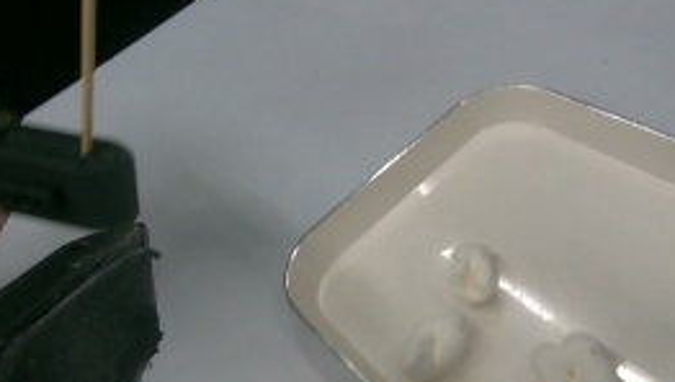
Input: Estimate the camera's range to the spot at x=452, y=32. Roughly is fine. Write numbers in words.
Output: Thirty-four centimetres.
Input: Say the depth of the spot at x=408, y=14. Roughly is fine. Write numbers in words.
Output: Thirty-seven centimetres.
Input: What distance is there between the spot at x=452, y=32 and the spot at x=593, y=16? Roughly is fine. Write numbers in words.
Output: Eight centimetres.
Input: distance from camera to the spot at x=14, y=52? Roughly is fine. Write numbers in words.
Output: Seventy-nine centimetres.
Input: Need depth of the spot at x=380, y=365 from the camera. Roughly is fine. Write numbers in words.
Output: Twenty-one centimetres.
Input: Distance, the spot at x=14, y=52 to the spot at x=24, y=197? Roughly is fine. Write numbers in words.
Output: Seventy-four centimetres.
